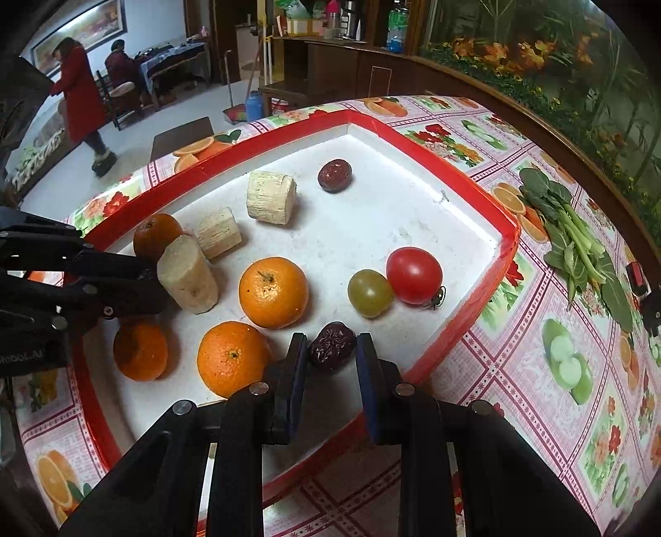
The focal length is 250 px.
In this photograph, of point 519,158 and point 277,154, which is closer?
point 277,154

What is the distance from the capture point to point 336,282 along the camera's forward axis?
14.8 cm

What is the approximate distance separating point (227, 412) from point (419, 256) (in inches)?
4.46

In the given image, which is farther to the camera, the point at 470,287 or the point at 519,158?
the point at 519,158

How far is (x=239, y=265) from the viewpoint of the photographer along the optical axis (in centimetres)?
15.0

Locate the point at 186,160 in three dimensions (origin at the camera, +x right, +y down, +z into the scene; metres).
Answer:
(-0.139, -0.113, 0.202)

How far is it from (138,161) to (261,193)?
2197 millimetres

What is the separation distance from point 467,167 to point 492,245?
0.118 meters

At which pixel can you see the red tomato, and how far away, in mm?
(414, 275), 125 mm

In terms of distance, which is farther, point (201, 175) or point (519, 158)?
point (519, 158)

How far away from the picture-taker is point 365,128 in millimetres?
218

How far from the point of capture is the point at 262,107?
1339 mm

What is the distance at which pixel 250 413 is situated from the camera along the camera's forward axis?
0.065 m

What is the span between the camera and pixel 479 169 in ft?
0.775

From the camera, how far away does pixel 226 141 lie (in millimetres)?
217

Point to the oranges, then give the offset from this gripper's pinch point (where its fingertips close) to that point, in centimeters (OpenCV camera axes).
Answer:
(274, 291), offset (-2.5, -2.9, -1.8)

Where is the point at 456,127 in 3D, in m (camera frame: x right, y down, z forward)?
(0.188, -0.217, 0.292)

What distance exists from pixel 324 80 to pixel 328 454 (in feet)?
5.251

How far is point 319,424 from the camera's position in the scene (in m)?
0.108
